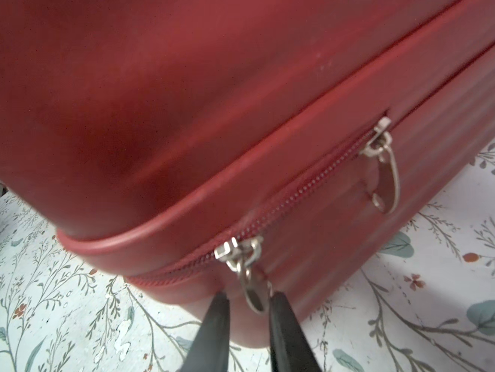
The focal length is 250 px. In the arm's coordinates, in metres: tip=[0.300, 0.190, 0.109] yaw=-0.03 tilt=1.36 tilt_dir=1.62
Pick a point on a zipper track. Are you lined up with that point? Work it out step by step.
Zipper track: at (190, 266)
Where the gripper would land if it went straight down: (250, 308)
Error right in the image ≈ -0.006 m
Error up in the image ≈ -0.001 m
Image right, in the arm's axes = (cos(yaw), sin(yaw)) = (cos(-0.03), sin(-0.03)) = (1.000, -0.030)
Image up, in the arm's axes = (-sin(yaw), cos(yaw)) = (0.030, 1.000)
Move = error right * image right + error up * image up = -0.006 * (1.000, -0.030) + (-0.001) * (0.030, 1.000) = (-0.006, -0.001) m
Target = tip + move = (0.300, 0.190) + (-0.006, -0.001) = (0.294, 0.189) m
Length of the move = sqrt((-0.006)^2 + (-0.001)^2) = 0.006 m
Lined up (within 0.02 m)? 0.006 < 0.02, so yes
